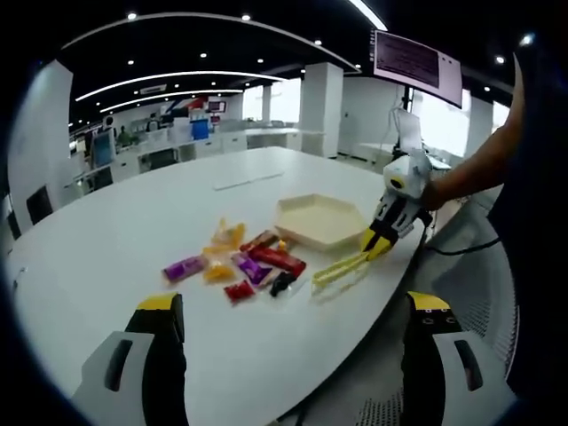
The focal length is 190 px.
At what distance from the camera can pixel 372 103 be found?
3.918 m

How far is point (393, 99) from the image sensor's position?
3486 millimetres

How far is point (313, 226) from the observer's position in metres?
0.417

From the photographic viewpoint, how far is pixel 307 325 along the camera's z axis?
21.5cm

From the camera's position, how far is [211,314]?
0.215 metres

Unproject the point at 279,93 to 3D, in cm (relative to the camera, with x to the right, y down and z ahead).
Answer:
(-42.8, -404.6, 529.4)

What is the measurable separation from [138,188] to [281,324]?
31.93 inches

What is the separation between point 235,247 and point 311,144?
14.622 ft

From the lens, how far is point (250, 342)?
0.187 m

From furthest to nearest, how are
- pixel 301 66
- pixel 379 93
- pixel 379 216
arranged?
1. pixel 301 66
2. pixel 379 93
3. pixel 379 216

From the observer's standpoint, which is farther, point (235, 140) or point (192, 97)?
point (192, 97)

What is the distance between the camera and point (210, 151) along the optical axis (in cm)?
224.7

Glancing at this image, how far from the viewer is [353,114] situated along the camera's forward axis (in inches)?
172.92

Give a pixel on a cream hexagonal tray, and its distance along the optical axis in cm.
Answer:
(319,220), 44.3 cm

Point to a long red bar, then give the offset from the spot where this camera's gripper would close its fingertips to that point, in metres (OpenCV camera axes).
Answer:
(277, 258), offset (-0.022, 0.022, 0.183)

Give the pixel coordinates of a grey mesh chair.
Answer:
(479, 293)

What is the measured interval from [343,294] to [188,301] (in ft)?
0.771

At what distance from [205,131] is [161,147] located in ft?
2.138

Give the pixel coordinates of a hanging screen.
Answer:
[417, 64]

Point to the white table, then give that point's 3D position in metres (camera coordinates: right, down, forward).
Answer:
(133,231), at (-0.413, 0.041, 0.358)

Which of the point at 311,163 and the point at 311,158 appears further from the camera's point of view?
the point at 311,158

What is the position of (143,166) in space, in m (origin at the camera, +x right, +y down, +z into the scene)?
(-2.004, -0.660, 1.879)
